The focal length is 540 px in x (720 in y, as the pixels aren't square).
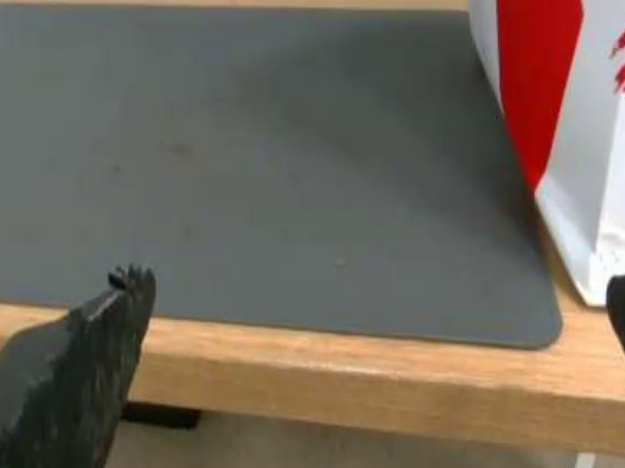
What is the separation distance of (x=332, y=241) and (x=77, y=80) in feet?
0.90

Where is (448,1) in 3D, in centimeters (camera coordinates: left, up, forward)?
(-14.4, 18.3, 58.4)

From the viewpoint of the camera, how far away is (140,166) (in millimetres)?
347

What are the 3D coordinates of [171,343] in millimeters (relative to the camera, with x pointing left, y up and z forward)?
(63, -38, 246)

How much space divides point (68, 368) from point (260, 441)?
1.19 meters

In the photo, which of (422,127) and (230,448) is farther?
(230,448)

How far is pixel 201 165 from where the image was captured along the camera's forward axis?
0.34 m

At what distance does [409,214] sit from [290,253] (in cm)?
6.9

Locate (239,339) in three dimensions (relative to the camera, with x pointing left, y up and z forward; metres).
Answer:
(0.033, -0.036, 0.245)

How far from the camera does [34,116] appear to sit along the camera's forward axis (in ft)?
1.33

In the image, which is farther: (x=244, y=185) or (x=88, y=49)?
(x=88, y=49)

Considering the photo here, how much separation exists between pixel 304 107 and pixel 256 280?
15.9 centimetres

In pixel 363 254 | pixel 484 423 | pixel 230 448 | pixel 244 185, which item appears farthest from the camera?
pixel 230 448

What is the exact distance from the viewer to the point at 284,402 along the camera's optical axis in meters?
0.24

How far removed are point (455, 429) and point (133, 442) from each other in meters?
1.16

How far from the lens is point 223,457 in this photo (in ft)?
3.97

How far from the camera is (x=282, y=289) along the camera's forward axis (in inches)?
10.35

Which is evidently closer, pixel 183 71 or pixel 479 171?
pixel 479 171

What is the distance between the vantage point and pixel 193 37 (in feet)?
1.69

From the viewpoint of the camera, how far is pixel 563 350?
0.23m

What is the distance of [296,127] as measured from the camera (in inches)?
14.87

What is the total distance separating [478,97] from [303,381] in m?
0.24

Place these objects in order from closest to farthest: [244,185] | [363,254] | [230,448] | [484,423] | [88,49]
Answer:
[484,423] < [363,254] < [244,185] < [88,49] < [230,448]
